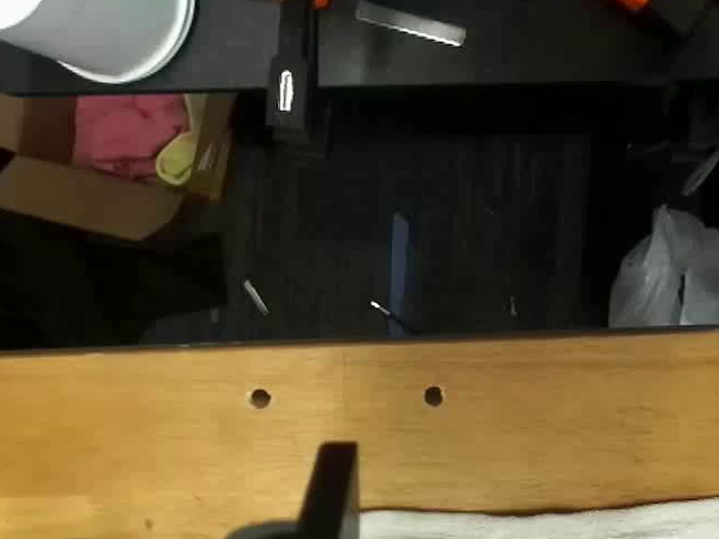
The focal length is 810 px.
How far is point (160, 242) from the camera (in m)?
1.247
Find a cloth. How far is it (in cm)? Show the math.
Location: (129, 124)
Opposite edges: (76, 136), (176, 136)
Apparent span = 176 - 76 = 100 px
Actual span ≈ 15.0 cm
Depth = focal length × actual span / apparent span = 810 × 15.0 / 100 = 121.5 cm
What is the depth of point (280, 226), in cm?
126.1
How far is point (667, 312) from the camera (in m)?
1.031
